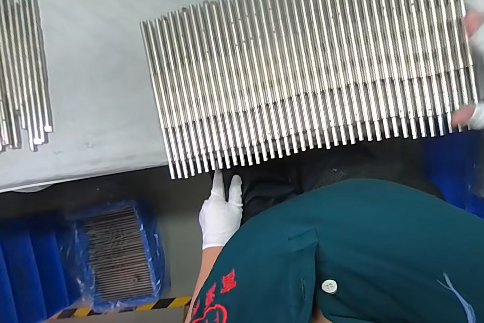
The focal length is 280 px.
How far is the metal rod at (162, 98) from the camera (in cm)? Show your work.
Edge pixels: (149, 19), (180, 177)
True size ≈ 21.6 cm
Size in pixels = √((180 - 149)² + (177 - 19)²) = 161 px
Depth = focal length · true size / size in pixels = 280 · 21.6 / 161 = 37.6 cm
